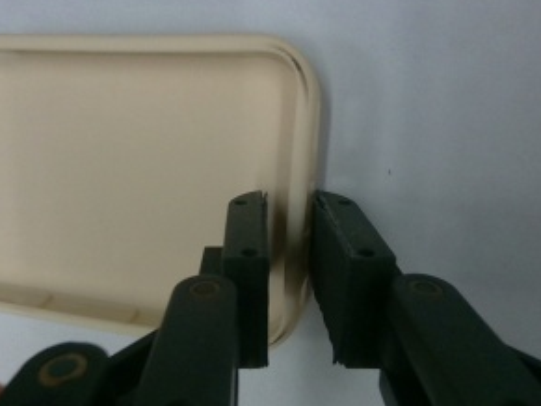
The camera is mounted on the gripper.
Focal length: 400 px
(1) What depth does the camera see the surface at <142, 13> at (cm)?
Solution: 10.8 centimetres
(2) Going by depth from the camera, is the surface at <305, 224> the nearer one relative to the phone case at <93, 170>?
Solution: yes
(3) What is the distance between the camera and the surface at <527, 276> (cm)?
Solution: 10.3 centimetres
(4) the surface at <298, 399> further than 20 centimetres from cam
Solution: no
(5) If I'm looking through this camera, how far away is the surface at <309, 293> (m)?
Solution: 0.101 metres
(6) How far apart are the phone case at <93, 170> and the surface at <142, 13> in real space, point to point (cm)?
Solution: 4.7 centimetres
